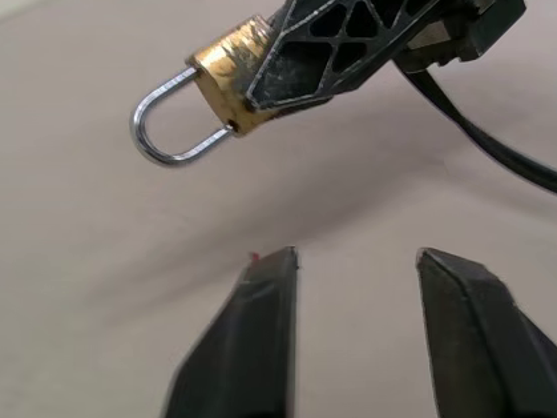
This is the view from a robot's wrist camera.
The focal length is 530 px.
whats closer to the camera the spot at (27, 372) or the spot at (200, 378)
the spot at (200, 378)

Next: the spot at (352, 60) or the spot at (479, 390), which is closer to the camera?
the spot at (479, 390)

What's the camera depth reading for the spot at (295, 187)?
246mm

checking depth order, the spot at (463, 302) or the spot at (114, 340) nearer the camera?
the spot at (463, 302)

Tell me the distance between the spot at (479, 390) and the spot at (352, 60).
88mm

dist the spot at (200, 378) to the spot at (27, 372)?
126mm

